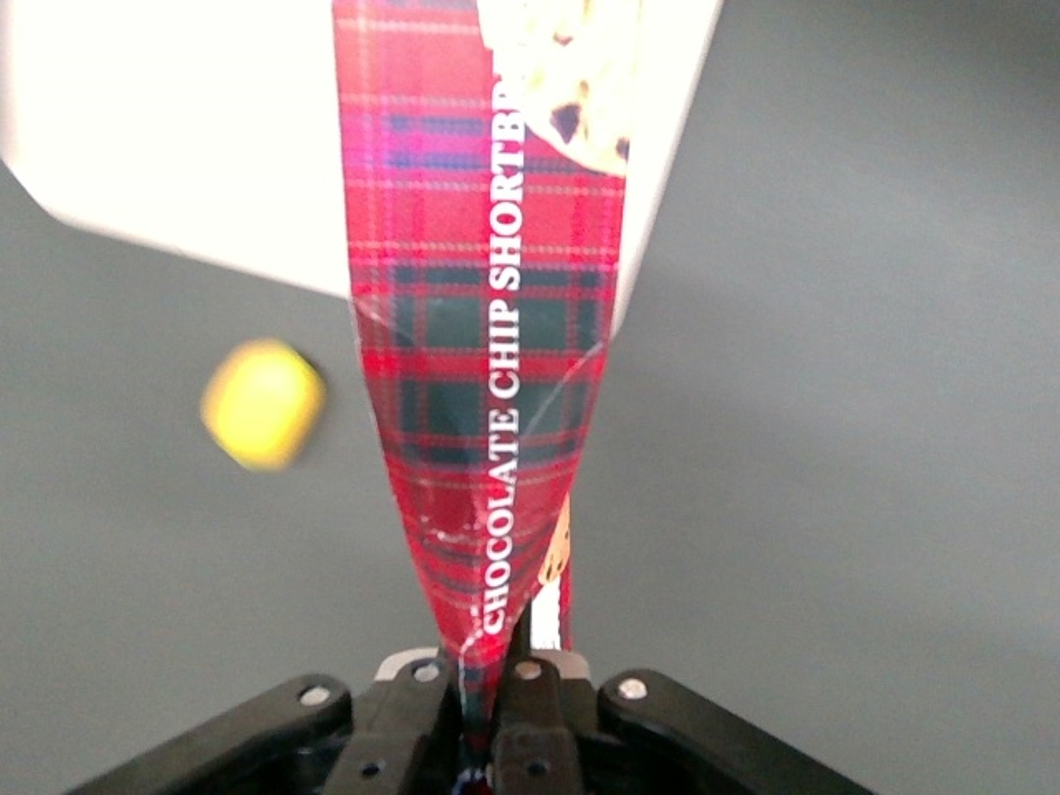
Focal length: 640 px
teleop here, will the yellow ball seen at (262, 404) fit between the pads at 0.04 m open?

No

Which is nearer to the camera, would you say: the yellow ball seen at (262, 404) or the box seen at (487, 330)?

box

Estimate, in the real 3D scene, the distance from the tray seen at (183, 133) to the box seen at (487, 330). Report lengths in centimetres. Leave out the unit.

38.0

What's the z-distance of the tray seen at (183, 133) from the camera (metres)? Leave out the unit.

0.371

